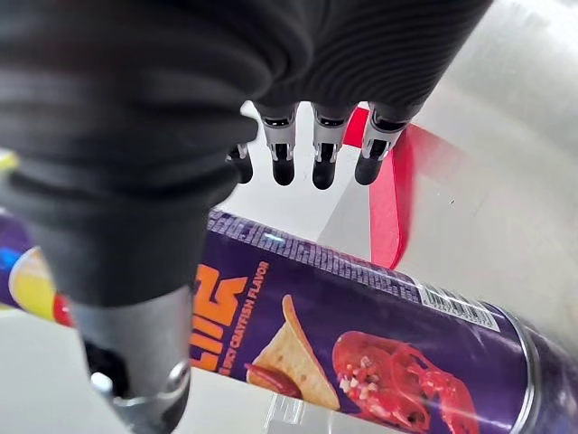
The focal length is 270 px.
Work out whether pixel x=326, y=286 or pixel x=425, y=91 is the more distant one. Format: JSON
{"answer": "pixel x=326, y=286"}
Now determine: pixel x=318, y=51 or pixel x=405, y=410, which is farther from the camera? Format: JSON
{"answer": "pixel x=405, y=410"}
How much distance lies between pixel x=388, y=337 and pixel x=326, y=286, point to point in inches? Round it. Format: JSON
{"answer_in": 1}
Which of pixel x=569, y=218 and pixel x=300, y=65 is at the front, depth-wise? Format: JSON
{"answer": "pixel x=300, y=65"}
Guess how far pixel x=388, y=337 is from the lens. Measure in inches. Round it. Format: JSON
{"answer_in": 4}
How far is pixel x=569, y=218 from pixel x=300, y=65 in inches? Round it. Format: JSON
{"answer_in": 7}
I want to know how far pixel x=405, y=410 is from pixel x=318, y=51. Measure in inches. Round it. Format: JSON
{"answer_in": 5}
